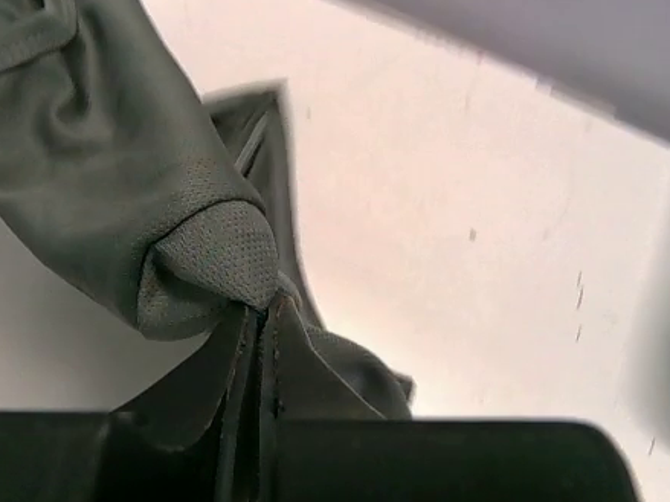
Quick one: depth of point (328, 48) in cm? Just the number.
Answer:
66.3
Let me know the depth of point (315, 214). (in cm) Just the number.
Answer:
56.0
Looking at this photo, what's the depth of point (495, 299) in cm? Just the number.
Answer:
54.7
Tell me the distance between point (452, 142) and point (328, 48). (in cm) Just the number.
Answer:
17.5
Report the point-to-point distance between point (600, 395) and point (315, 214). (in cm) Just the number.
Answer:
29.1
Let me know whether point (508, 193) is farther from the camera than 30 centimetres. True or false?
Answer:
True
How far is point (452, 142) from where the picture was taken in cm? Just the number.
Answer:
62.3
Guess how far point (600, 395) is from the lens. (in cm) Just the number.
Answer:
52.0
